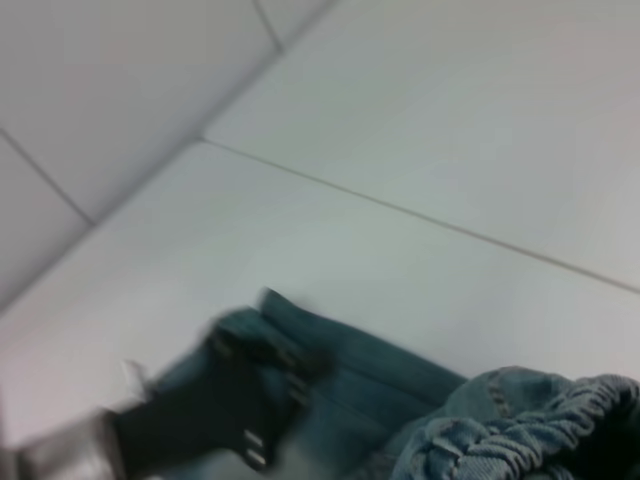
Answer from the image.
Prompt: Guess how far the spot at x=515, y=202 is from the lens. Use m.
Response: 0.556 m

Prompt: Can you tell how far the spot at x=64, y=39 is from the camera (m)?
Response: 0.740 m

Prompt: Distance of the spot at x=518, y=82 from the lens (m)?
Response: 0.670 m

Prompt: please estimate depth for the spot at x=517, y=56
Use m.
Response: 0.703 m

